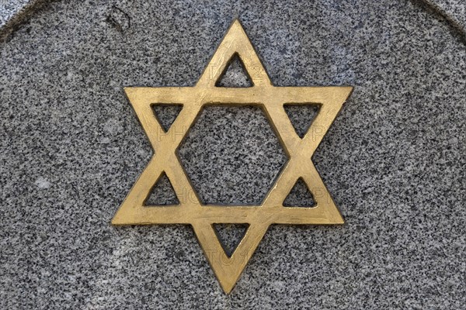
* **the point at <163, 108> distance from the golden star of david at <182, 180> (cm):** 5.6
* **spatial distance the point at <116, 101> to the point at <94, 119> (cm):** 2.1
* **depth at the golden star of david at <182, 180> (cm):** 57.1
* **camera range to the point at <163, 108> (cm):** 58.0
* **viewer distance to the point at <116, 101> (cm):** 57.9
